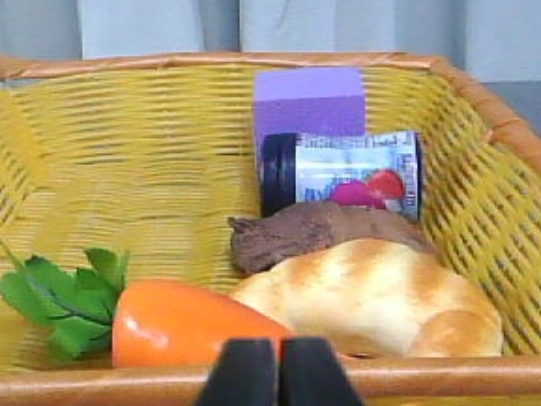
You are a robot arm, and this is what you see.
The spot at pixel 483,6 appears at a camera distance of 69.4 cm.
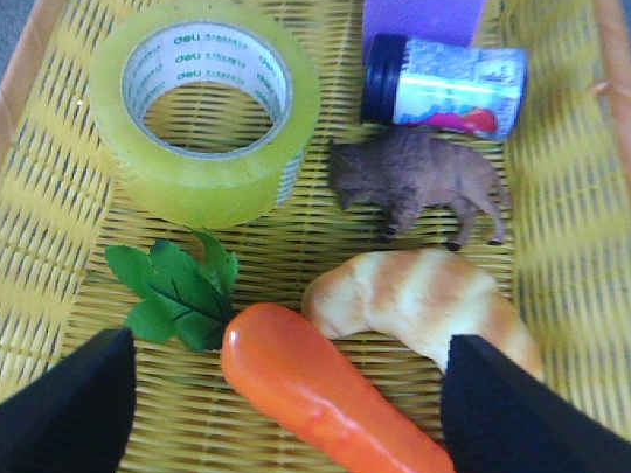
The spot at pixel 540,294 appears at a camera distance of 27.2 cm.
